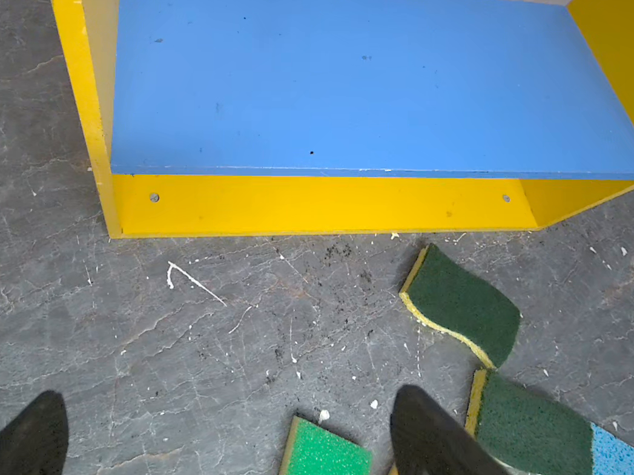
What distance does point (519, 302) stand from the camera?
528 mm

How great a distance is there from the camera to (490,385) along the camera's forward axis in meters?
0.453

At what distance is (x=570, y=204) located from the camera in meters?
0.525

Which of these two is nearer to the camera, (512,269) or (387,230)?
(387,230)

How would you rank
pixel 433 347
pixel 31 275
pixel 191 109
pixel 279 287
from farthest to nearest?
pixel 433 347 > pixel 279 287 > pixel 31 275 > pixel 191 109

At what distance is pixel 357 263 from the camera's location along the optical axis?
467mm

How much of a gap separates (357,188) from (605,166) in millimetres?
218

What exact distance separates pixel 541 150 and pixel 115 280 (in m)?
0.402

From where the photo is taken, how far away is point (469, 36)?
0.428 meters

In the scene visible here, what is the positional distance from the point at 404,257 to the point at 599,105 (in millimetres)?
231

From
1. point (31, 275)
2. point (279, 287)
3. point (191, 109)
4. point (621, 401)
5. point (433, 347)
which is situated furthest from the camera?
point (621, 401)

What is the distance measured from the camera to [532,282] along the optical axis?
0.544m

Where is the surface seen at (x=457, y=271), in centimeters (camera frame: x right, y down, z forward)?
(14.1, 2.9, 47.9)

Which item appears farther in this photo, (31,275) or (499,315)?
(499,315)

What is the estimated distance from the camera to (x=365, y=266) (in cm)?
46.9

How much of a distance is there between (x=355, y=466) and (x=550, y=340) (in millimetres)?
273

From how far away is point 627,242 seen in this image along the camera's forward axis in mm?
621

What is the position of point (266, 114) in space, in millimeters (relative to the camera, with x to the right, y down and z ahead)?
(-41, -92, 312)

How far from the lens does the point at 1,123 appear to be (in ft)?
1.189

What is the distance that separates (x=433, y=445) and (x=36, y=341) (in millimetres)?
359

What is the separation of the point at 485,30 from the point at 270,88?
25.2cm

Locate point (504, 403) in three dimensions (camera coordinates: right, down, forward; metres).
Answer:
(0.168, 0.142, 0.452)

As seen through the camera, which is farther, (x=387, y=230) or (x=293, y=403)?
(x=387, y=230)
